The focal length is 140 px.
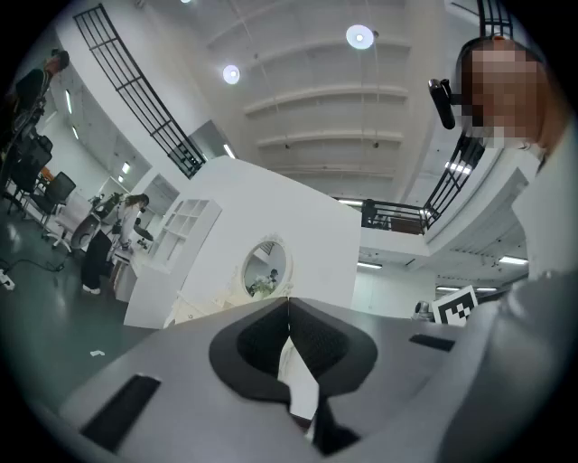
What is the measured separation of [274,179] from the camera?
6.543 feet

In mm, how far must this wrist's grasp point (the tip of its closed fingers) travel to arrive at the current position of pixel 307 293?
1097

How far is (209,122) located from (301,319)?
18.548ft

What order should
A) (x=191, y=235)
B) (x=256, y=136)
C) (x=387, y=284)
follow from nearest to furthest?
1. (x=191, y=235)
2. (x=387, y=284)
3. (x=256, y=136)

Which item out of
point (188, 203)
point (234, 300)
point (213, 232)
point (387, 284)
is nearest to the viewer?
point (234, 300)

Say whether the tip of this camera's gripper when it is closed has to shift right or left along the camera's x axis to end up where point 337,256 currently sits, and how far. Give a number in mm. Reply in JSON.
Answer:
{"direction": "right", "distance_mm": 428}

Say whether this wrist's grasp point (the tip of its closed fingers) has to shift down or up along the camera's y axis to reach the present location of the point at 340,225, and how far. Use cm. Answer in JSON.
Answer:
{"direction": "up", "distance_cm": 11.3}

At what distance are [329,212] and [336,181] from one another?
5012 millimetres

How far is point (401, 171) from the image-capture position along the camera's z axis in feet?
12.658

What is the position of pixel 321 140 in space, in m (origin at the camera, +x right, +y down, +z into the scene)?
(1.231, -3.404, 4.484)

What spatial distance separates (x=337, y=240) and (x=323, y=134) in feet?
15.442

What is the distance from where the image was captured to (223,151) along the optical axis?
4.569 m

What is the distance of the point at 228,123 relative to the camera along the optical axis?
3807 mm

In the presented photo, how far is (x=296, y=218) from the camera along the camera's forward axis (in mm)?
1508

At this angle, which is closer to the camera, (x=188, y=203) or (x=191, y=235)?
(x=191, y=235)

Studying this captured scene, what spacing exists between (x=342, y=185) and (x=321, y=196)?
4.966 metres

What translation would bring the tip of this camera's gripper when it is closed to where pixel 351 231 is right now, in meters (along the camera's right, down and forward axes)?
(0.605, -0.049, 1.154)

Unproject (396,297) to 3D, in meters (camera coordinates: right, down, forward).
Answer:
(2.844, 1.769, 2.872)

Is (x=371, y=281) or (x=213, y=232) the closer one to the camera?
(x=213, y=232)

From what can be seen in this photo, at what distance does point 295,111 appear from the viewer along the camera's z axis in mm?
3815

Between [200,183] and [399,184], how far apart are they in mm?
6323

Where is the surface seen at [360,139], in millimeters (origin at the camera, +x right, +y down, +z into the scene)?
(2524, -3236, 3950)

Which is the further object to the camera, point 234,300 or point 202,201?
point 202,201

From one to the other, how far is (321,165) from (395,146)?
114.59 inches

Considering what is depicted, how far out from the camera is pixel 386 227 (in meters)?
3.109

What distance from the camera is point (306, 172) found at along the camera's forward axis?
5636 mm

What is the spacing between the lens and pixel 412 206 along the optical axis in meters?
2.801
